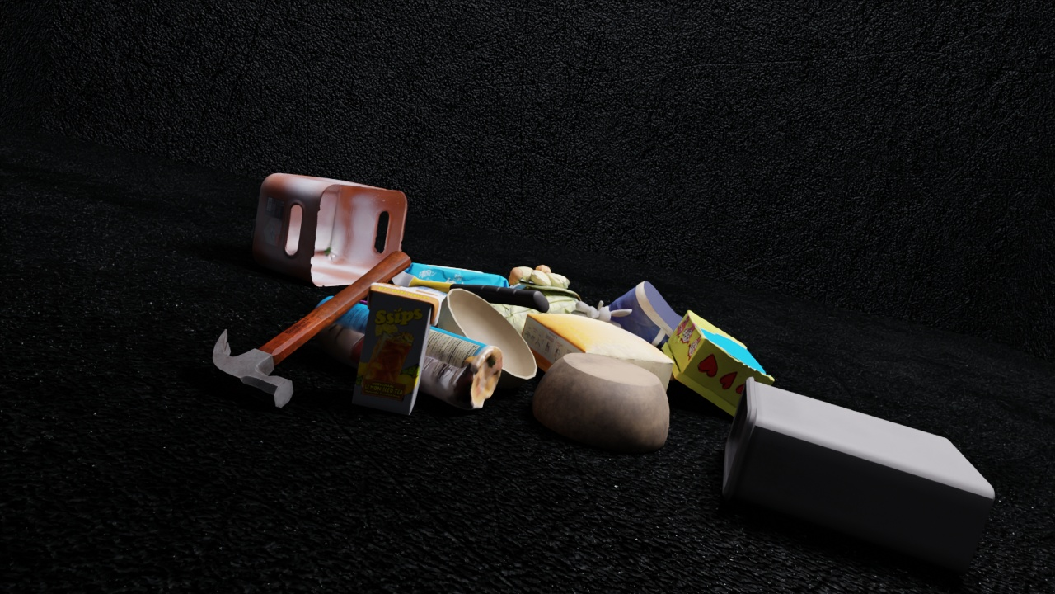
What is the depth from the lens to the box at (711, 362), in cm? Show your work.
Edges: (678, 323), (773, 384)
Physical size across the line of sight ~ 16.9 cm
Size in pixels = sqrt((773 - 678)**2 + (384 - 323)**2) = 113 px
Focal length ~ 760 px
Depth = focal length * physical size / size in pixels = 760 * 16.9 / 113 = 113.7 cm
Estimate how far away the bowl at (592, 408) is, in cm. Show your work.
Edges: (535, 391), (669, 425)
Physical size across the line of sight ~ 16.3 cm
Size in pixels = sqrt((669 - 535)**2 + (425 - 391)**2) = 138 px
Depth = focal length * physical size / size in pixels = 760 * 16.3 / 138 = 89.8 cm
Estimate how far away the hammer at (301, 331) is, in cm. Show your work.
Edges: (408, 255), (274, 405)
Physical size across the line of sight ~ 22.5 cm
Size in pixels = sqrt((408 - 274)**2 + (405 - 255)**2) = 201 px
Depth = focal length * physical size / size in pixels = 760 * 22.5 / 201 = 85.1 cm
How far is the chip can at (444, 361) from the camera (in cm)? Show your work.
Edges: (327, 328), (497, 386)
Physical size across the line of sight ~ 20.7 cm
Size in pixels = sqrt((497 - 327)**2 + (386 - 328)**2) = 180 px
Depth = focal length * physical size / size in pixels = 760 * 20.7 / 180 = 87.4 cm
